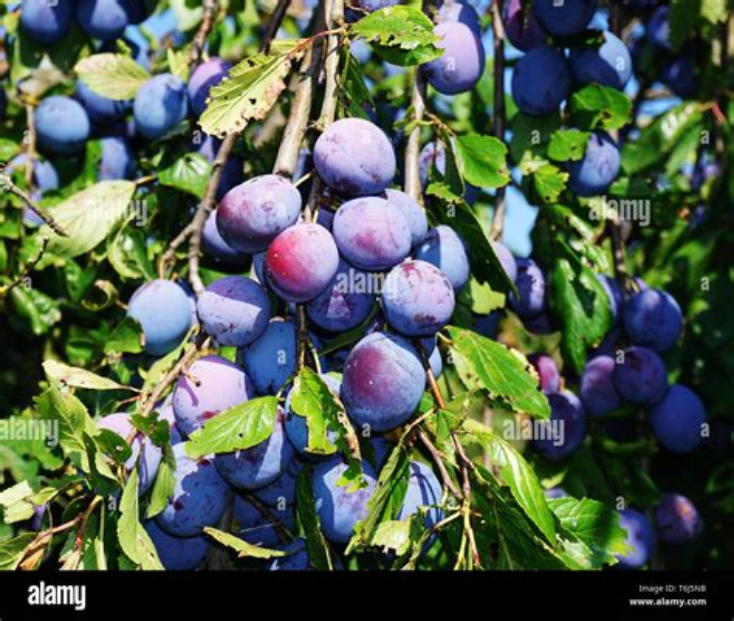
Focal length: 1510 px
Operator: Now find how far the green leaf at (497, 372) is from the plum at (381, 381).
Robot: Approximately 6.0 centimetres
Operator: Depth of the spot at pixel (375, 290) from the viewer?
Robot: Approximately 64.0 centimetres
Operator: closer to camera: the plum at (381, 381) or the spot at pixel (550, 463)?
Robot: The plum at (381, 381)
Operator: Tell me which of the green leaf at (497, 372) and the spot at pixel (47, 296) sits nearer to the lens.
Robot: The green leaf at (497, 372)
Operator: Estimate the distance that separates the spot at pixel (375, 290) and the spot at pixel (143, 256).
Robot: Approximately 17.9 centimetres
